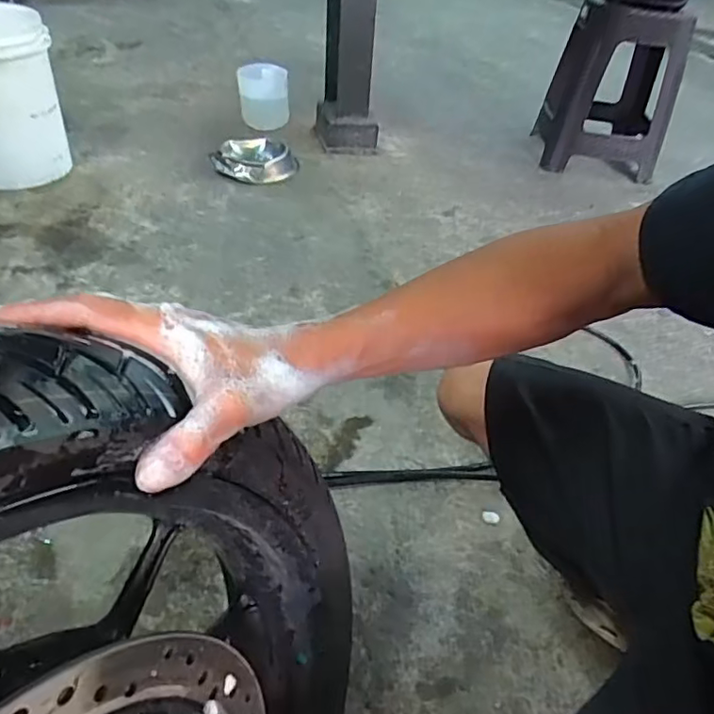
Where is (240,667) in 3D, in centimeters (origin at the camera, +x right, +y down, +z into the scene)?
(-7.3, 19.4, 35.6)

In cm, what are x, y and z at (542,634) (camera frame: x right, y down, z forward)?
(22.0, 33.0, 67.3)

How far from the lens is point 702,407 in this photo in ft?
3.341

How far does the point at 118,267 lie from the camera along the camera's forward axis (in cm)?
118.8

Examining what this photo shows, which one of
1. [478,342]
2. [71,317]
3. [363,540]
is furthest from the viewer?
[363,540]

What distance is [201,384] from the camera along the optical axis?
0.293m

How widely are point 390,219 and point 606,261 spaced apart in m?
1.086

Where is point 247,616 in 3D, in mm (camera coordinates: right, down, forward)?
(-84, 199, 437)

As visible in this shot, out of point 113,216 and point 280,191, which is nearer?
point 113,216

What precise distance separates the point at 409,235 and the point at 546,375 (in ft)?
2.689

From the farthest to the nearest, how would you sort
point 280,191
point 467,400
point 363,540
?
1. point 280,191
2. point 363,540
3. point 467,400

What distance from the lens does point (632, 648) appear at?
0.449m

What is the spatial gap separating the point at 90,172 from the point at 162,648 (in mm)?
1502

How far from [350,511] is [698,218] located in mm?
586

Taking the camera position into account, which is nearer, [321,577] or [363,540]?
[321,577]

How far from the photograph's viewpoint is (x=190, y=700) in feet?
1.050

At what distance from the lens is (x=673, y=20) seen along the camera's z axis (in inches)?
56.22

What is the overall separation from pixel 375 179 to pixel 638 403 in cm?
116.8

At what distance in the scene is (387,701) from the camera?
0.614 metres

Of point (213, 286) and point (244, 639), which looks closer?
point (244, 639)

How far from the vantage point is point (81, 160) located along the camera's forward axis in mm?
1560

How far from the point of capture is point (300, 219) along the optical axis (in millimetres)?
1365

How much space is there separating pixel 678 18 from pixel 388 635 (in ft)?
5.249
